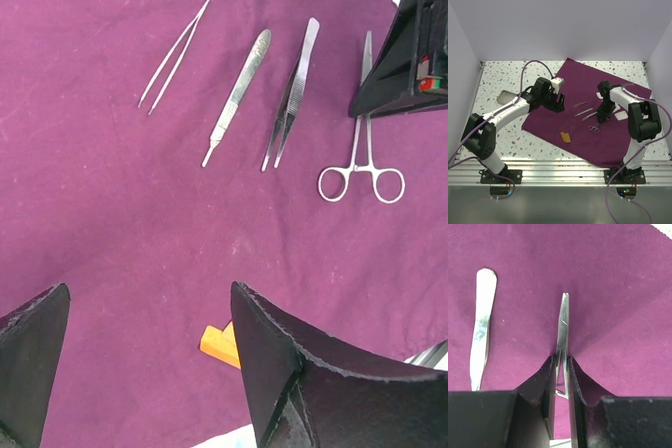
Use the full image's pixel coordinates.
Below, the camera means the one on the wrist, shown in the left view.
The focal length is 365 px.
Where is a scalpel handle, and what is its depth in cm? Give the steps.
Location: (239, 88)
Edges: (203, 166), (268, 30)
Span in the image = √((268 - 203)² + (166 - 30)²) = 151 px
Physical span ≈ 12.1 cm
Distance = focal length × physical span / span in the image = 365 × 12.1 / 151 = 29.2 cm
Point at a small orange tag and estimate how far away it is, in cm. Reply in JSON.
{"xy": [219, 342], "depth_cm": 28.3}
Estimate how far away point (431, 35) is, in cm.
20.4
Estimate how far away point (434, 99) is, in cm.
22.6
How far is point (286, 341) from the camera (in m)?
0.086
